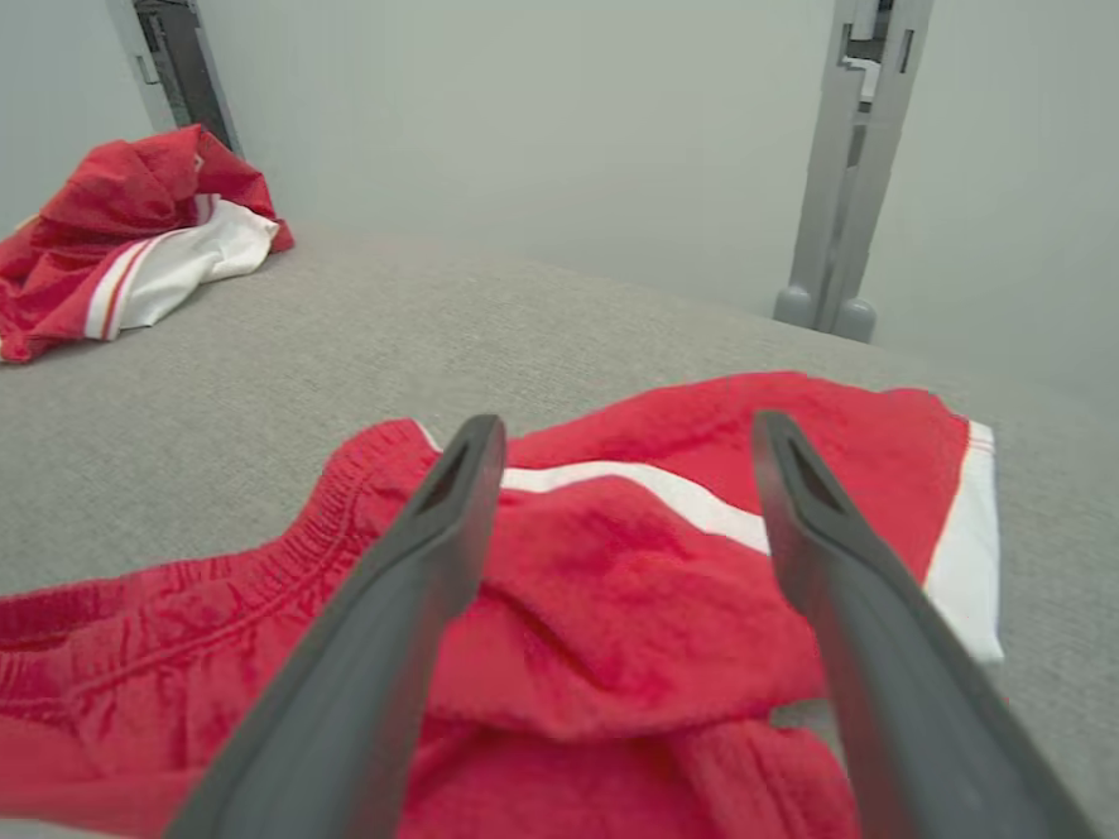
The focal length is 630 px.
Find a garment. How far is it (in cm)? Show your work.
Location: (158, 224)
Endpoints: (56, 193), (127, 328)
Apparent size = sqrt((127 - 56)^2 + (328 - 193)^2) = 153 px
Physical size ≈ 9.2 cm
Depth = focal length * physical size / apparent size = 630 * 9.2 / 153 = 37.9 cm
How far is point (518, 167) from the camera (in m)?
0.804
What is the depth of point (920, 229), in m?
0.606
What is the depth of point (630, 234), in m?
0.768
